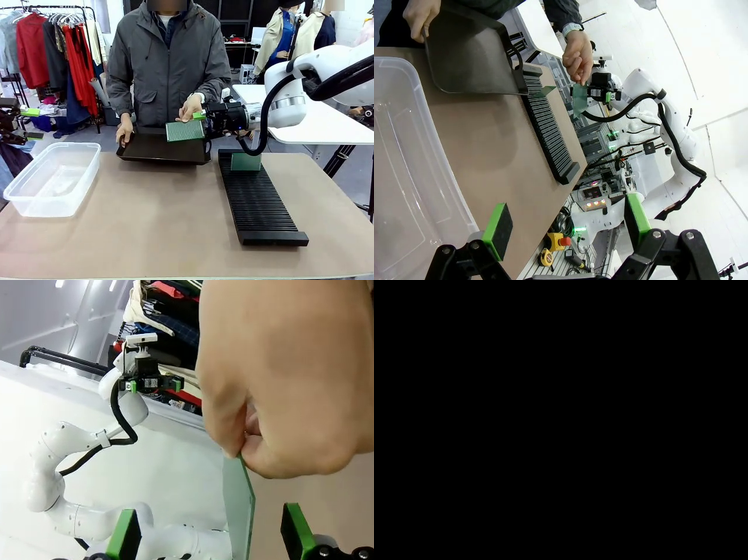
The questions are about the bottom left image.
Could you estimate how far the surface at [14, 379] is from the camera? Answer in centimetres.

Depth: 165.9 centimetres.

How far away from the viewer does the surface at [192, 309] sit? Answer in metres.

1.552 metres from the camera.

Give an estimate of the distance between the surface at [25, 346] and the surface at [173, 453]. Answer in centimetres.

Roughly 201.3 centimetres in a straight line.

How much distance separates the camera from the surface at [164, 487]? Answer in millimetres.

Estimated at 1990 millimetres.

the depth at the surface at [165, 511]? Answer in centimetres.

The camera is 207.7 centimetres from the surface at [165, 511].

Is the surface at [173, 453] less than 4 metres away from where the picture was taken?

Yes

